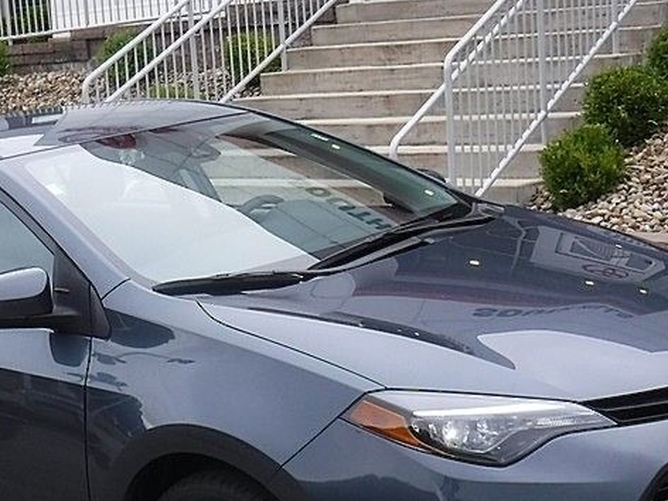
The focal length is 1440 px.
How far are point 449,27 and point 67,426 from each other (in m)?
9.66

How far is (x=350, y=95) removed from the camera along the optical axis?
12119 mm

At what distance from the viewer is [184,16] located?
46.5ft

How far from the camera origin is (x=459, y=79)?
9.89 metres

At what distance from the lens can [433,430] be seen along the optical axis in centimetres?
341

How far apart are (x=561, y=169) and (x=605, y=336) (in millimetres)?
5825

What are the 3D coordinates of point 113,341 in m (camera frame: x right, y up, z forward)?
(-0.61, -0.25, 3.94)

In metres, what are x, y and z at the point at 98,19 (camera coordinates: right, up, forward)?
(-2.89, 2.84, 17.50)

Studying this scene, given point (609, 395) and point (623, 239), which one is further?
point (623, 239)

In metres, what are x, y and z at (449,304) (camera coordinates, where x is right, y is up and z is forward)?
(0.31, -0.15, 3.89)

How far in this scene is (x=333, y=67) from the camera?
1323 cm

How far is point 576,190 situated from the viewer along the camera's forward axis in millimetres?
9432

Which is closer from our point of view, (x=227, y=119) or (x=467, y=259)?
(x=467, y=259)

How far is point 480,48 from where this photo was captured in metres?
9.99

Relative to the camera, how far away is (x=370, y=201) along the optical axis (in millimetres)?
4882

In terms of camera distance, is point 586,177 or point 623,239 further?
point 586,177

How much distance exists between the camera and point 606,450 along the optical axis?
3.37 meters

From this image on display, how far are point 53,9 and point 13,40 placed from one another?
71cm

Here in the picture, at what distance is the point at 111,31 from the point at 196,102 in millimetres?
11328

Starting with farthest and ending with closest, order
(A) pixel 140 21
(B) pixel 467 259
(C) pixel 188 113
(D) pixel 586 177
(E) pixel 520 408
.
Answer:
(A) pixel 140 21
(D) pixel 586 177
(C) pixel 188 113
(B) pixel 467 259
(E) pixel 520 408

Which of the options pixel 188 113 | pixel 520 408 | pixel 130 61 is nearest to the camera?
pixel 520 408

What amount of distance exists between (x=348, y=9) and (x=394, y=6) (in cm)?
48

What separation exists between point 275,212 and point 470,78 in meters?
5.57
